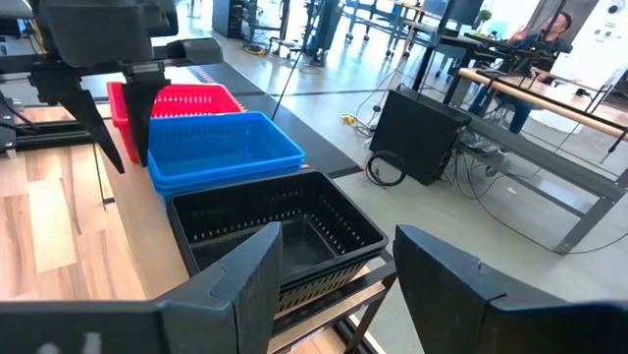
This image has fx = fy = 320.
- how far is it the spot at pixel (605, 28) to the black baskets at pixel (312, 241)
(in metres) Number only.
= 2.90
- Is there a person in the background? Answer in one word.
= Yes
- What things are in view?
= Red, blue and black baskets, dark gripper parts, tables, cables and a seated person are in view.
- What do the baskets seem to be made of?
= They seem to be made of plastic.
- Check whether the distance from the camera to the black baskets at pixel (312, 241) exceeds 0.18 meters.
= yes
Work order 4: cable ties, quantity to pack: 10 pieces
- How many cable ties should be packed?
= The work order says to pack 10 pieces.
